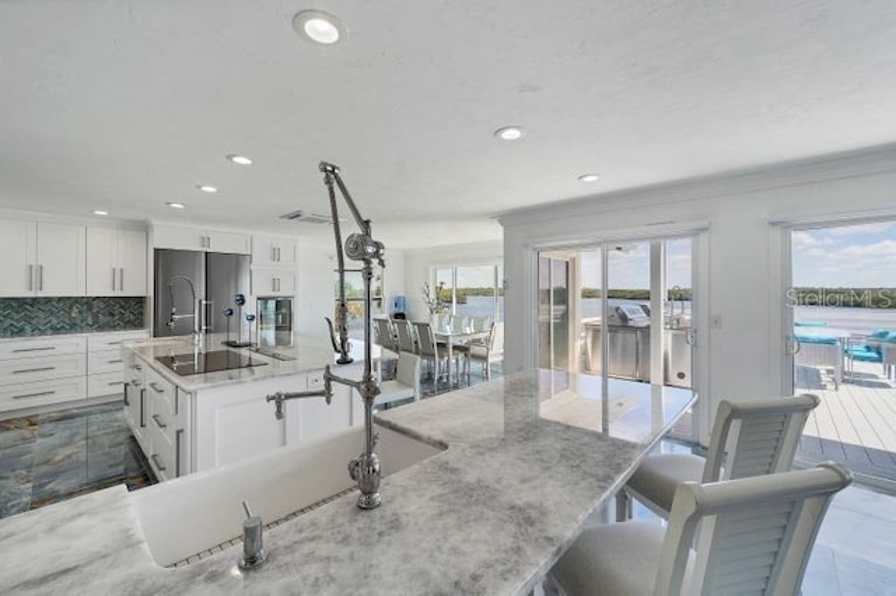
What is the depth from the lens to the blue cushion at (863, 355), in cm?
275.8
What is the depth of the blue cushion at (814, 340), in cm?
286.5
